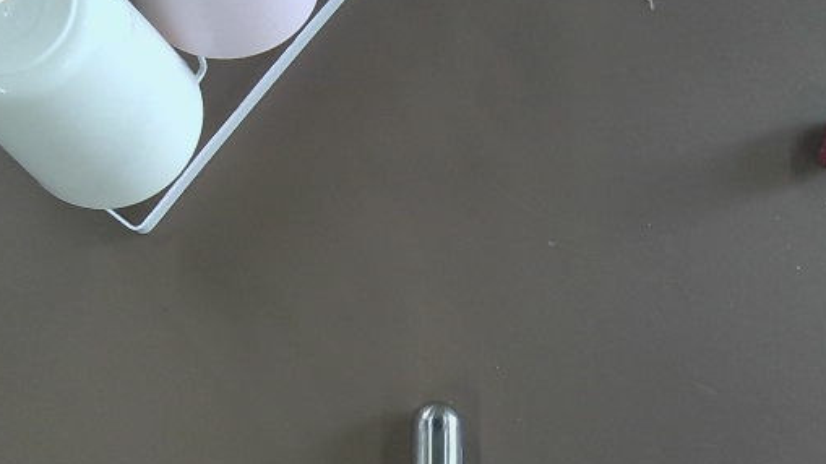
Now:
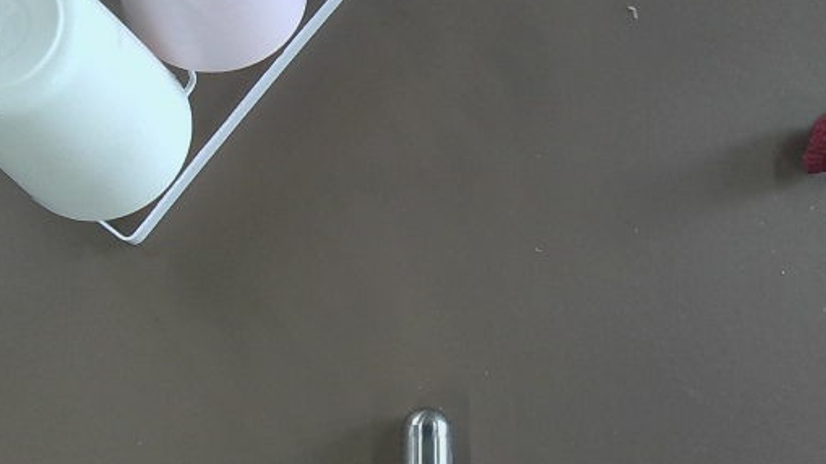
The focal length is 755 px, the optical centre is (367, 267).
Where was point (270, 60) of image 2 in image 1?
[282, 47]
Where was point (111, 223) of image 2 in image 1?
[119, 211]
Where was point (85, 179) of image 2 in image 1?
[95, 166]
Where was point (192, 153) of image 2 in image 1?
[203, 140]
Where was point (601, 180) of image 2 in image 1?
[615, 173]
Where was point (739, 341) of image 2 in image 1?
[753, 337]
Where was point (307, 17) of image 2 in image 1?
[320, 3]
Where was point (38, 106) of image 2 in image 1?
[49, 90]
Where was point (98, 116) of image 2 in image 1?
[110, 101]
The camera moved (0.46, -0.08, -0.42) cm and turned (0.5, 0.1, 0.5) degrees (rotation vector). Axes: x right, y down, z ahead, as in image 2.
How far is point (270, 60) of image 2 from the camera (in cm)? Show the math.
Match in image 1: (282, 47)
Lens distortion: small
With the camera's turn undone = (282, 47) rotated by (-0.5, -0.1, -0.5) degrees = (279, 55)
Shift in x = 279 − 270 = 9 px, too small to triangulate
Depth by eye ≈ 39.2 cm
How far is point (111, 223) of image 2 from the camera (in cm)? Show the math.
Match in image 1: (119, 211)
Lens distortion: small
With the camera's turn undone = (119, 211) rotated by (-0.5, -0.1, -0.5) degrees = (117, 220)
Shift in x = 117 − 111 = 6 px, too small to triangulate
Depth by eye ≈ 38.0 cm
